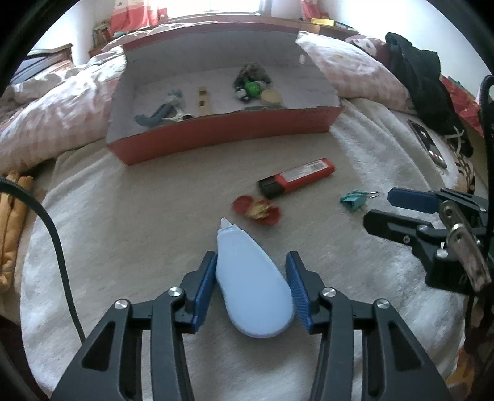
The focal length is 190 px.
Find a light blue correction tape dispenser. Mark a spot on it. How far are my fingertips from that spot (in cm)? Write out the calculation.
Where the fingertips would meet: at (250, 256), depth ≈ 13.1 cm
Light blue correction tape dispenser: at (252, 284), depth ≈ 10.1 cm
Forward = object depth - fingertip depth = 10.1 - 13.1 = -3.0 cm
Right of the fingertips ≈ 0.1 cm
Down from the fingertips ≈ 0.9 cm
Total distance = sqrt(forward^2 + right^2 + down^2) = sqrt((-3.0)^2 + 0.1^2 + 0.9^2) = 3.1 cm
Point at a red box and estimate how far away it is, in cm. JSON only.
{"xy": [228, 139], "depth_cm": 20.1}
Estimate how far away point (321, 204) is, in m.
0.159
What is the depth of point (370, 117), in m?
0.269
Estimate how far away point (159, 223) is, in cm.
14.4
